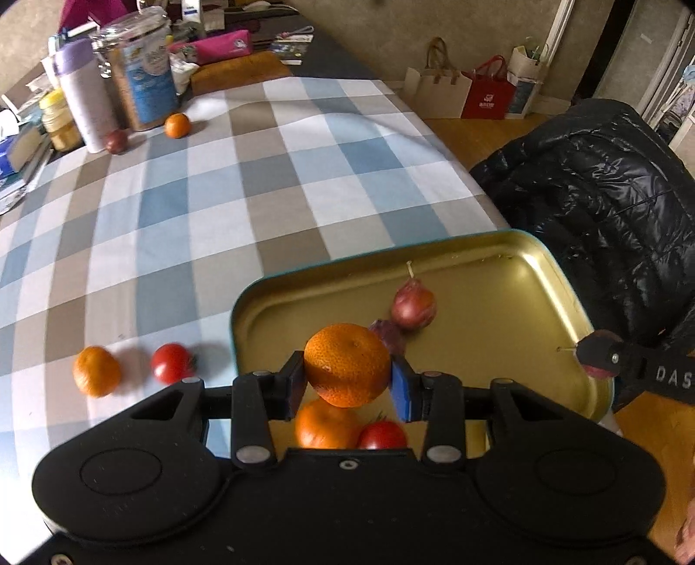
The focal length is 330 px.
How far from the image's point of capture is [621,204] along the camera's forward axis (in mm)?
492

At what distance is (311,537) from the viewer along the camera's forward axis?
0.130ft

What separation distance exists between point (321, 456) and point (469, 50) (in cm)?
220.2

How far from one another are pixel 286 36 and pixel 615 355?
885 millimetres

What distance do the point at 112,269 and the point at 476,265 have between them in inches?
14.85

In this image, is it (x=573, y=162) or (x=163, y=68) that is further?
(x=573, y=162)

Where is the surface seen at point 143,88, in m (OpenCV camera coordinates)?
(-0.296, -0.279, 0.330)

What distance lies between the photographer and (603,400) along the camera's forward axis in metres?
0.224

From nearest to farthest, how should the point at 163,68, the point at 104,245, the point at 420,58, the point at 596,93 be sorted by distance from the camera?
1. the point at 104,245
2. the point at 163,68
3. the point at 420,58
4. the point at 596,93

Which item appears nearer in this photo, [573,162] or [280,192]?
[280,192]

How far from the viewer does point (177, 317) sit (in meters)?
0.255

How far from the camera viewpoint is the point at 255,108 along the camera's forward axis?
41.0 centimetres

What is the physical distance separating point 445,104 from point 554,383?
6.286 feet

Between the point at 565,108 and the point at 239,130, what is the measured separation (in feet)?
9.824

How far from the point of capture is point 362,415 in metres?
0.230

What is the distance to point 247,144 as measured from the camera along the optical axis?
38.1 centimetres

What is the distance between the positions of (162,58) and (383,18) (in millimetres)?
1469

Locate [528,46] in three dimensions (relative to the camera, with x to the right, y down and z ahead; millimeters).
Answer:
(1224, -1634, 1532)

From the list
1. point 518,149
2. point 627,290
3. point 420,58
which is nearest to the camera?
point 627,290

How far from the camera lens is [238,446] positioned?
6.2 cm

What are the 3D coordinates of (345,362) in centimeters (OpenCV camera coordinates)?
(-0.2, 3.3, 13.2)

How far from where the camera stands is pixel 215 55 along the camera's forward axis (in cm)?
49.5

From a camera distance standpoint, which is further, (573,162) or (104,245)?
(573,162)
